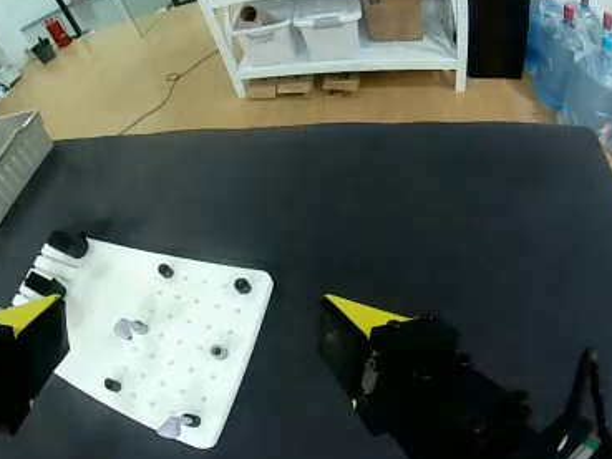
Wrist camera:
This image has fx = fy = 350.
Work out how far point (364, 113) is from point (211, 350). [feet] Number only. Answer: 4.7
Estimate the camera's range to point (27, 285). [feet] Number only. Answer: 1.0
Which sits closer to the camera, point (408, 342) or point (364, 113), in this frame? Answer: point (408, 342)
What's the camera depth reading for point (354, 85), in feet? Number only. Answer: 5.2
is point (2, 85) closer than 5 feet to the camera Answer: No
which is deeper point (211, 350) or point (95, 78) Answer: point (95, 78)
